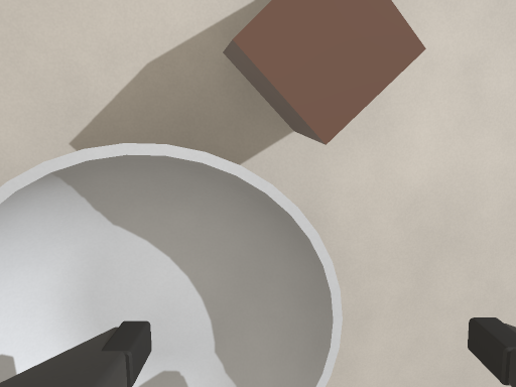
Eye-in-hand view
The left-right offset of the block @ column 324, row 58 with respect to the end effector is 0.4 centimeters right.
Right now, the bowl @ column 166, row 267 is 6.1 centimeters from the gripper tips.
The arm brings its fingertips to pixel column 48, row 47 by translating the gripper 7.5 centimeters left, 7.3 centimeters up and 3.3 centimeters forward.
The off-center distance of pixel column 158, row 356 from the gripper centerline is 4.9 centimeters left.
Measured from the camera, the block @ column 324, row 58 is 9.7 centimeters away.
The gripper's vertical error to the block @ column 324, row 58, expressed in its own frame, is 6.5 centimeters up.
